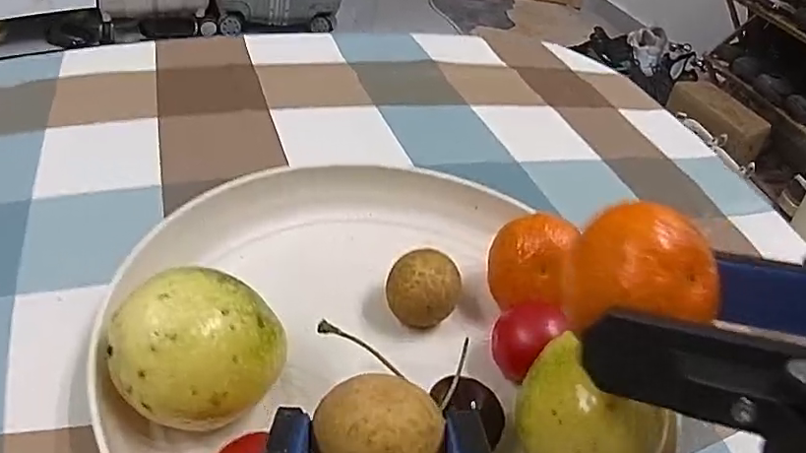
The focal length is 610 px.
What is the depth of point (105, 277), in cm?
23.0
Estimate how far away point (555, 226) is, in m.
0.23
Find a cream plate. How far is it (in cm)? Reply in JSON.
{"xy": [313, 237], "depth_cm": 25.6}
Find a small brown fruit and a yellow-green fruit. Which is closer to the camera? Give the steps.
Small brown fruit: at (422, 282), depth: about 22.0 cm
Yellow-green fruit: at (193, 344), depth: about 15.8 cm
Depths: 15.8 < 22.0
Closer: yellow-green fruit
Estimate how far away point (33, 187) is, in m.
0.26
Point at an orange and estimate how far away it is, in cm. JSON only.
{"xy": [641, 255], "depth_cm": 13.8}
